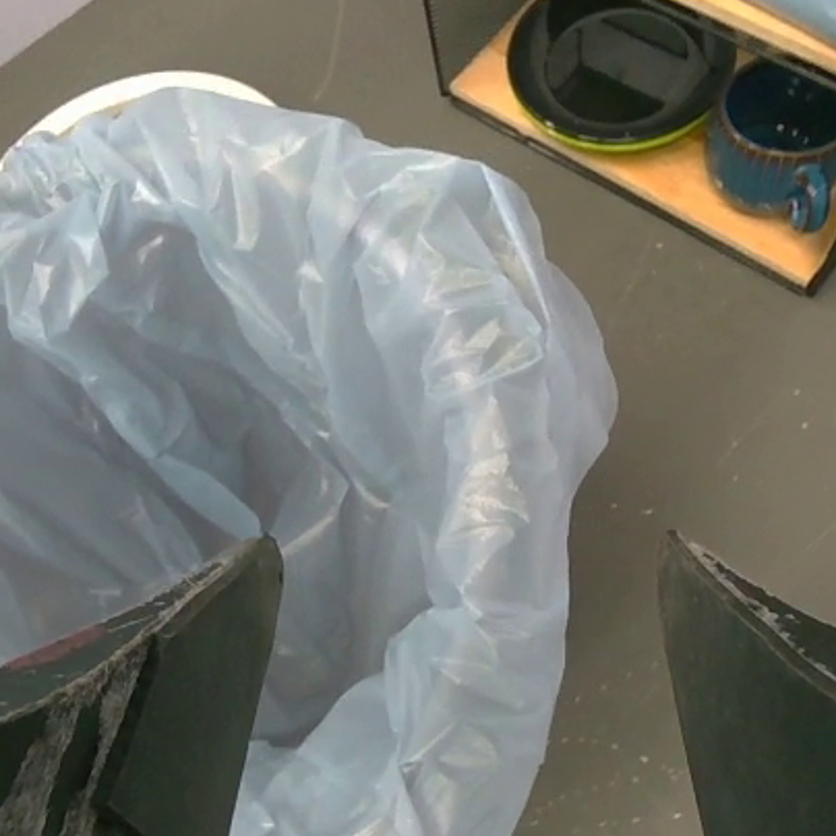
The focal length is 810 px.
If the robot grabbed at the view's centre and missed the light-blue trash bag at <214, 321>, which way should the next attempt move, left or right? left
Pushing the light-blue trash bag at <214, 321> from its right side in the image, would it travel toward the edge or the middle of the photo? the edge
